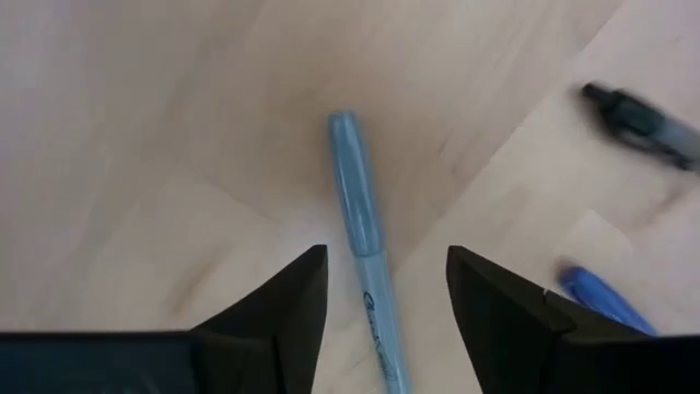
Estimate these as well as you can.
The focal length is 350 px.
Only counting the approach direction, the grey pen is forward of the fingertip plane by 1 inch.
